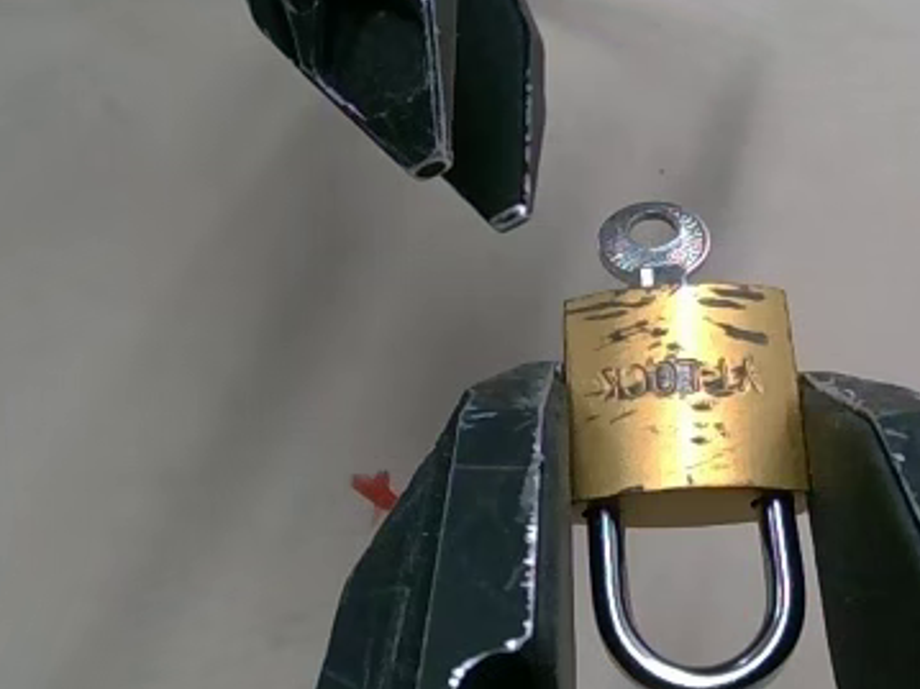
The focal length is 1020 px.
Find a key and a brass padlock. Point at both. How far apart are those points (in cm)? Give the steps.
Key: pixel (652, 239), depth ≈ 11.6 cm
Brass padlock: pixel (682, 416), depth ≈ 9.8 cm
Difference in the image plane ≈ 1.9 cm
Depth difference = 11.6 - 9.8 = 1.8 cm
Total distance = √(difference in the image plane² + depth difference²) = √(1.9² + 1.8²) = 2.6 cm
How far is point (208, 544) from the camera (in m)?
0.17
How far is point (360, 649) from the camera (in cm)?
6.5
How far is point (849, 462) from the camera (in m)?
0.09
